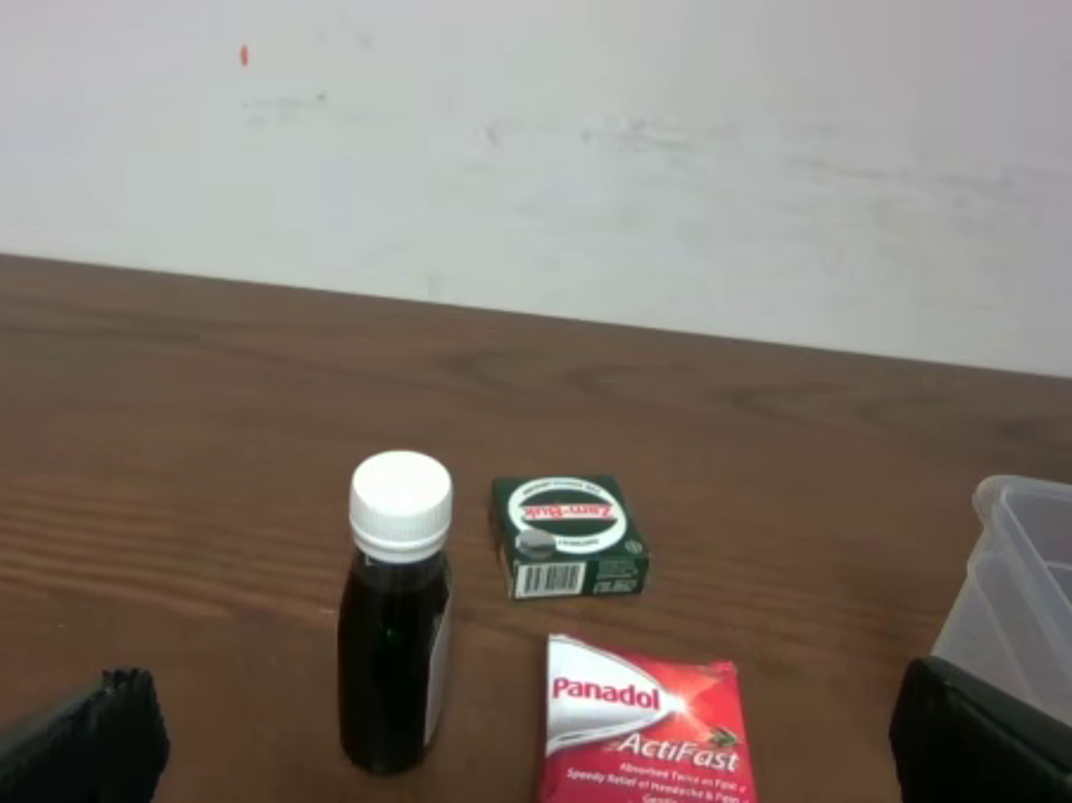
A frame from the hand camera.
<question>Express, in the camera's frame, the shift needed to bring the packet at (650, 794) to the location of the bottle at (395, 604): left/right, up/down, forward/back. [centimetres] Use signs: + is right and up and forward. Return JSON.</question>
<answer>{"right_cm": -8, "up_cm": 6, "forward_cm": 0}</answer>
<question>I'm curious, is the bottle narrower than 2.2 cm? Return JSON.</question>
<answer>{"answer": false}</answer>
